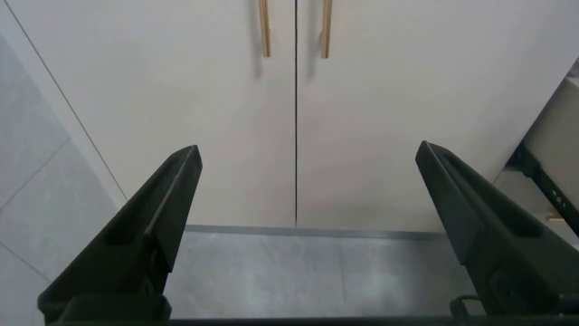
<question>Estimate the distance that separates the white cabinet doors located at (x=389, y=118) and the spot at (x=169, y=91). Report lengths in millimeters.</question>
<answer>367 millimeters.</answer>
<question>Estimate the distance that separates the spot at (x=419, y=115) and the spot at (x=33, y=72). Report lengths in millimeters.</question>
<answer>628 millimeters.</answer>
<question>Estimate the distance that separates the spot at (x=470, y=41) and the spot at (x=253, y=142). Report lengths in millimeters.</question>
<answer>371 millimeters.</answer>
